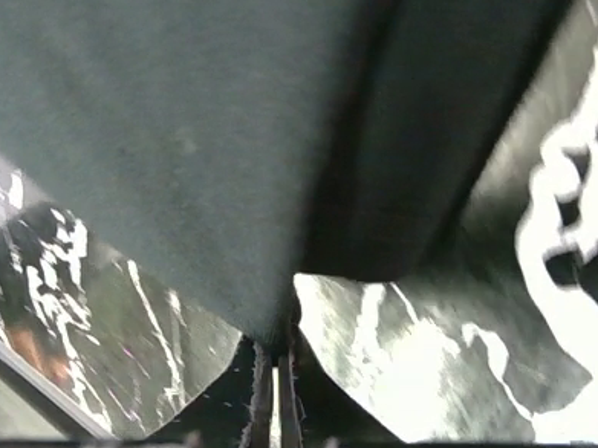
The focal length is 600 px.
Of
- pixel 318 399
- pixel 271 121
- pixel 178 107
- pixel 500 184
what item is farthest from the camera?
pixel 178 107

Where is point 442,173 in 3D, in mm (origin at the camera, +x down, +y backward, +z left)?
(-10, -124, -29)

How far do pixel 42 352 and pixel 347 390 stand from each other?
0.215 metres

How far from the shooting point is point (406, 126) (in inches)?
4.87

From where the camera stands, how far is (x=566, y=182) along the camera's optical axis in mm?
109

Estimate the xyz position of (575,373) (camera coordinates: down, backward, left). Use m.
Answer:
(0.031, -0.122, -0.057)

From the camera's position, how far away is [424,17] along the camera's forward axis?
11.2 cm

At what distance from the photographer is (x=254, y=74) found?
0.449ft

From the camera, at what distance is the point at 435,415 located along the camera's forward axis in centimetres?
15.1

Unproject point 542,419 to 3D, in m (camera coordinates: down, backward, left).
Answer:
(0.044, -0.132, -0.054)

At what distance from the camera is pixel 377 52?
0.395 ft

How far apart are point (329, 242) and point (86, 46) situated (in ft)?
0.313

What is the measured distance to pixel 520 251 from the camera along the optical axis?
0.392 ft

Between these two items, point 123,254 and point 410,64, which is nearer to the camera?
point 410,64

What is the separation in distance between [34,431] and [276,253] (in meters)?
0.319

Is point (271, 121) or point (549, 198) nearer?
point (549, 198)

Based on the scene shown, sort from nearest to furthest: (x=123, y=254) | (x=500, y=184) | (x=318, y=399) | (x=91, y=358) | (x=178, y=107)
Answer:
(x=318, y=399) < (x=500, y=184) < (x=178, y=107) < (x=123, y=254) < (x=91, y=358)

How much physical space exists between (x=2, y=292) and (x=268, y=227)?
0.233 m

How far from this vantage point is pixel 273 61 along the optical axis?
0.434ft

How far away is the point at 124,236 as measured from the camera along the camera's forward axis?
196 mm

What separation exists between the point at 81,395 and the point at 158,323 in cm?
11.5

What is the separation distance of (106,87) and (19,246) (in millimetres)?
136

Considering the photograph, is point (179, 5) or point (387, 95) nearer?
point (387, 95)
